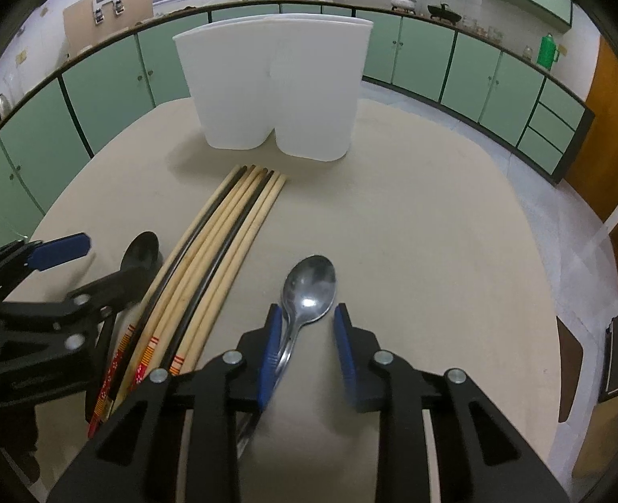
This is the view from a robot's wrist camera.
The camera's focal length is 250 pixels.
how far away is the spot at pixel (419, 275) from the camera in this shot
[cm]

around 14 cm

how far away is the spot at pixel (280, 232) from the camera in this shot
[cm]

around 16 cm

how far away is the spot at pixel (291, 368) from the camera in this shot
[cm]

around 11 cm

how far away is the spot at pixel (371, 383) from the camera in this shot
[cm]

around 7 cm

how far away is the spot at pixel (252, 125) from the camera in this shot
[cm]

around 19 cm

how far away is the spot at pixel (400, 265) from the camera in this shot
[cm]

around 14 cm

